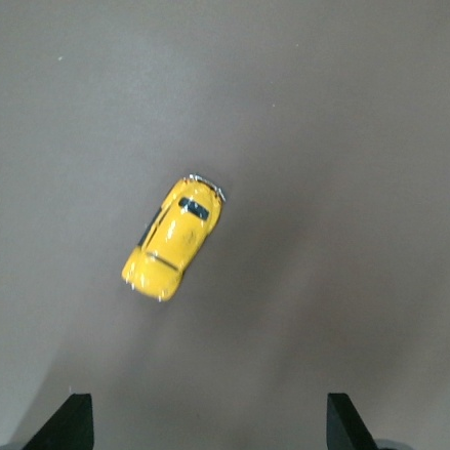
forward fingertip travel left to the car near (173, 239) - 15.9cm.
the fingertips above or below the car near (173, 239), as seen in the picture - Below.
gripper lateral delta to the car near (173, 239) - 4.0cm to the left.
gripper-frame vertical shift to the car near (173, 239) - 5.7cm up.
